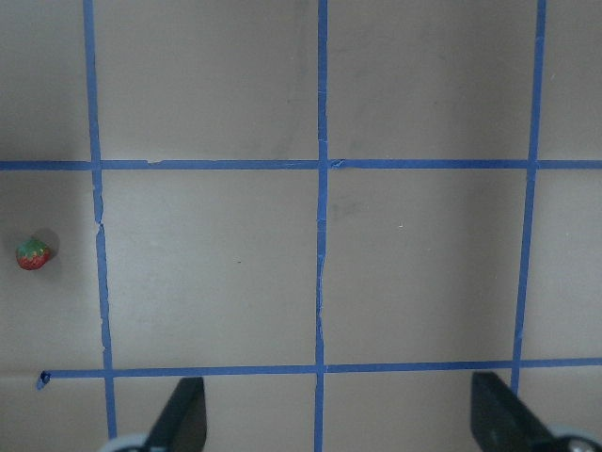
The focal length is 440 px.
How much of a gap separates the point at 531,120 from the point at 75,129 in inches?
19.58

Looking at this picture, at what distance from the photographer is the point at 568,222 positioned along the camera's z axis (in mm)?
507

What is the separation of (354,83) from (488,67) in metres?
0.15

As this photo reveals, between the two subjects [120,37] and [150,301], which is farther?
[150,301]

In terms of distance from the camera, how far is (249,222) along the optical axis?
0.49 meters

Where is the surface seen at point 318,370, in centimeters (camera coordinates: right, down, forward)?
(1.9, 17.0, 51.8)

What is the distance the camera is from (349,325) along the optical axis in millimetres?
512

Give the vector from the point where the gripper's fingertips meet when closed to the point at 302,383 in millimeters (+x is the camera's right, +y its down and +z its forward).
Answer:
(-12, 128, 360)

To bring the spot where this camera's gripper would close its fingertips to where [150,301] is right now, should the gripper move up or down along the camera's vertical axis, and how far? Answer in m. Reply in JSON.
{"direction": "down", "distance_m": 0.026}

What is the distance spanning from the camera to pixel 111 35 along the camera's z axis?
1.479 feet

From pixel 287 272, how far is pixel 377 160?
16.1 centimetres

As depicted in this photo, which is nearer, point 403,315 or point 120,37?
point 120,37

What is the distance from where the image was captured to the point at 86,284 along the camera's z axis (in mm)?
488

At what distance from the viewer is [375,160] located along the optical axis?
19.07 inches

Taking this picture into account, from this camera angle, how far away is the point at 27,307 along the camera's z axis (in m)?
0.49

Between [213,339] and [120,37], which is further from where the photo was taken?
[213,339]

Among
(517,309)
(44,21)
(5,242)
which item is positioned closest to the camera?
(44,21)

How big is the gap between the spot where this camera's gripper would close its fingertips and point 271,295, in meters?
0.34

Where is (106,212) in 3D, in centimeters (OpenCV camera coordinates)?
(-21.4, -1.7, 47.7)

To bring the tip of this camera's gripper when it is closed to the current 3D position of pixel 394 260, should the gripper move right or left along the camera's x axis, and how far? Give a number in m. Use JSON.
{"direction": "right", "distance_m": 0.094}

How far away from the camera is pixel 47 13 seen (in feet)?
1.46

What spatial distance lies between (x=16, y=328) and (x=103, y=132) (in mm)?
244

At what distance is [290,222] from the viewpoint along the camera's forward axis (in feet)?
1.61

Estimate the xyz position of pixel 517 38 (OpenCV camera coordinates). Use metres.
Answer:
(0.234, -0.205, 0.472)

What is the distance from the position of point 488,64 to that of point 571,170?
0.15 m

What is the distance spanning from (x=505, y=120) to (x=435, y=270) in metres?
0.18

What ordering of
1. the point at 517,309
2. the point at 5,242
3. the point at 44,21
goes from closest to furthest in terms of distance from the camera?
the point at 44,21 < the point at 5,242 < the point at 517,309
